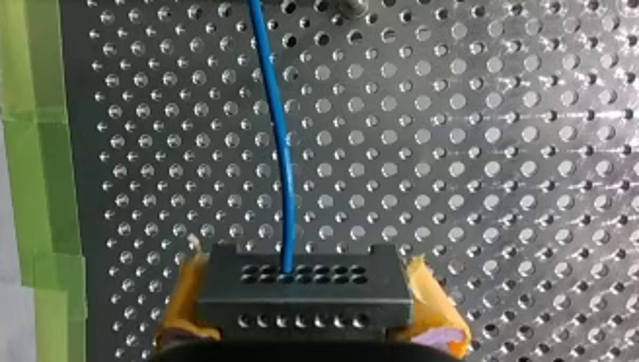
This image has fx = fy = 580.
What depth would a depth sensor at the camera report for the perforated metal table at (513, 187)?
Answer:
35.3 cm
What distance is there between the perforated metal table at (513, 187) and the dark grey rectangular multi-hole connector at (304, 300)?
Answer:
27.2 cm
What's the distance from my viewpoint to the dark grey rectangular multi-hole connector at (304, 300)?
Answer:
10.8 cm
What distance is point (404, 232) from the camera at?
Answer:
36.5 cm
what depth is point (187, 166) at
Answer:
38.3 cm
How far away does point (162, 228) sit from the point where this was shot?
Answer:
39.2 cm
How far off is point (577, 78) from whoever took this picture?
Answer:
33.8 cm
